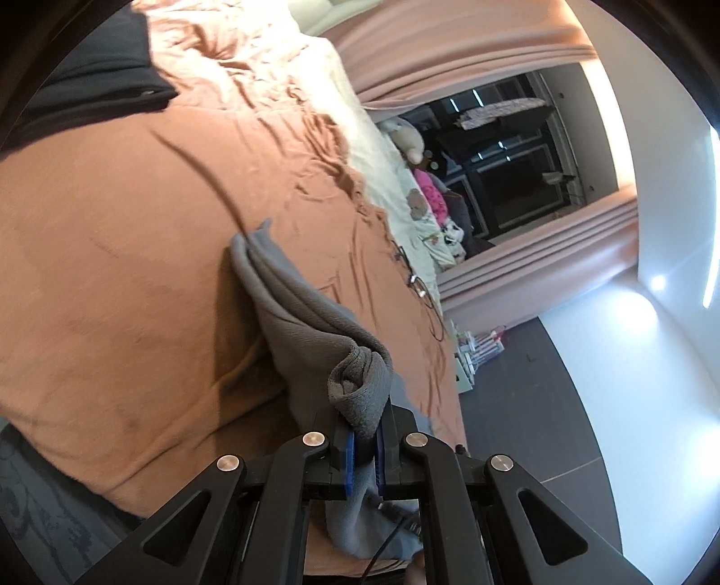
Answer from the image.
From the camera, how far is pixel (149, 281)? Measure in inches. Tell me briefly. Pixel (149, 281) sits about 7.0 inches away.
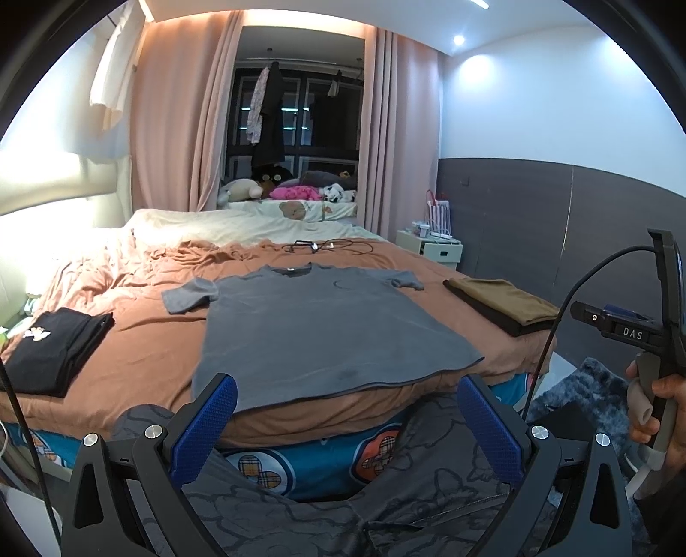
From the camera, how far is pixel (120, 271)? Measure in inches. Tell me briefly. Pixel (120, 271) sits about 28.6 inches away.
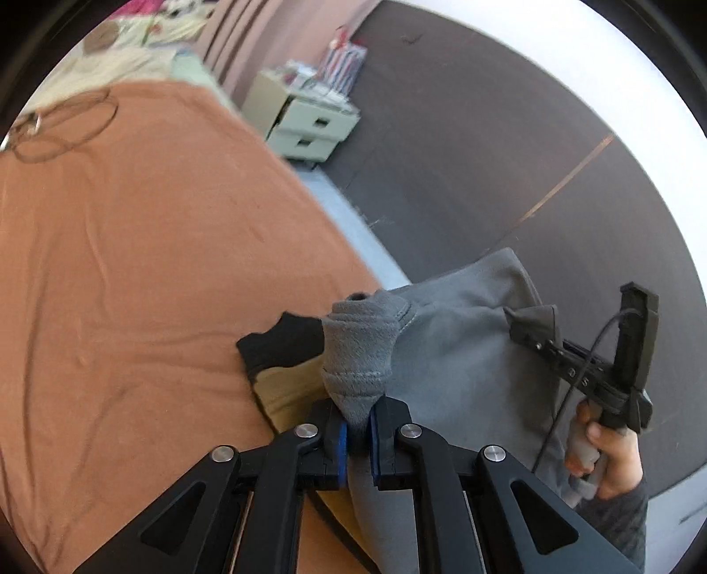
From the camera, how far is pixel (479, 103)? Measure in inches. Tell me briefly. Pixel (479, 103) sits about 29.7 inches away.
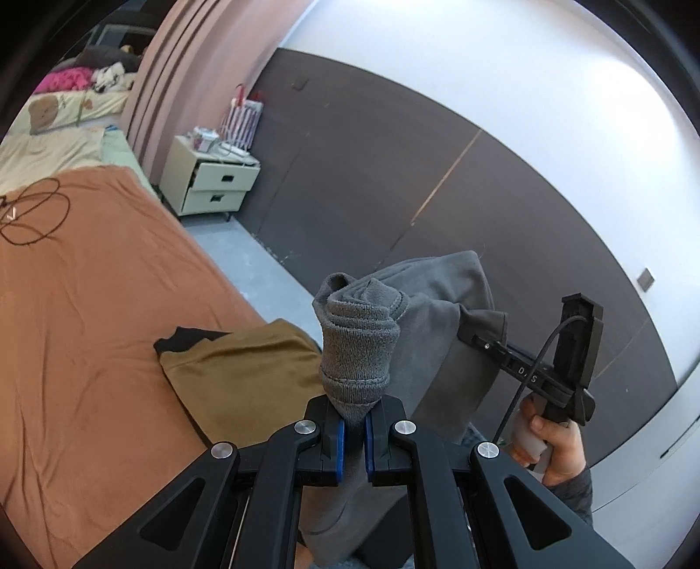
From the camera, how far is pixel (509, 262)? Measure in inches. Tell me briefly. Pixel (509, 262) sits about 36.7 inches away.
